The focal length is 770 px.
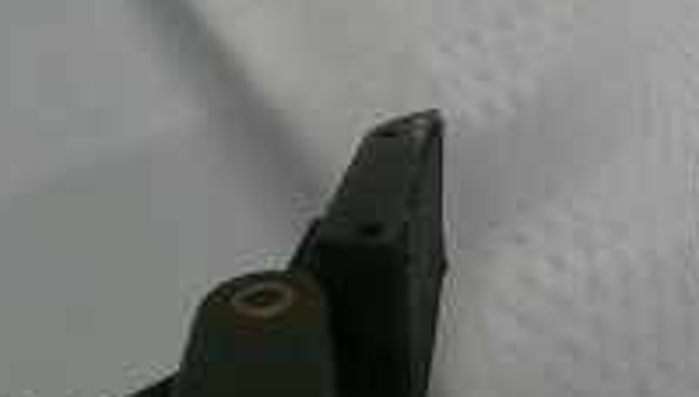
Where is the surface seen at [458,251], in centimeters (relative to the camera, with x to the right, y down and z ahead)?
(2.0, 1.0, 13.8)

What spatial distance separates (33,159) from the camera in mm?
135

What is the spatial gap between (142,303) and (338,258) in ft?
0.202

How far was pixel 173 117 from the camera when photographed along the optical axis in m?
0.140

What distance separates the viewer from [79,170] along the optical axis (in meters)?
0.135

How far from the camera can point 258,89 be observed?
0.468 ft

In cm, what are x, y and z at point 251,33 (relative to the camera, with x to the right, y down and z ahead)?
(-1.8, -3.1, 14.7)

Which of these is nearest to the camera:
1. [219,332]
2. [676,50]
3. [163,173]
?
[219,332]

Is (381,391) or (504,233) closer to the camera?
(381,391)

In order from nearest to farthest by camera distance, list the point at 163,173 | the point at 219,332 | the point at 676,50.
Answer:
the point at 219,332
the point at 163,173
the point at 676,50

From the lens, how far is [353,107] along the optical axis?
0.143 m

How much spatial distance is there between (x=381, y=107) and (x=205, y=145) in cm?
3.2

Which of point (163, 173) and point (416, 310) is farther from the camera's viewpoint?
point (163, 173)

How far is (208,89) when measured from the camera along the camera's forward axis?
14.2 centimetres

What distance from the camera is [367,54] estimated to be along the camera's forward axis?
0.487 ft

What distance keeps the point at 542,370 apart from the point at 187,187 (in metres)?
0.068

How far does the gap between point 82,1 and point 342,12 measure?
0.150 ft

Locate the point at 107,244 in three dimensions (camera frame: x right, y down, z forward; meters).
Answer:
(-0.037, 0.007, 0.131)

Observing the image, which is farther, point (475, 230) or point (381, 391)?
point (475, 230)

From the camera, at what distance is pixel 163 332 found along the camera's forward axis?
0.127 metres

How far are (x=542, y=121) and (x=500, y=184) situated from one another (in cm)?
1.7

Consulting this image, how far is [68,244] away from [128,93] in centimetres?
2.8

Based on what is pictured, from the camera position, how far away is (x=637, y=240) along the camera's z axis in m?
0.143
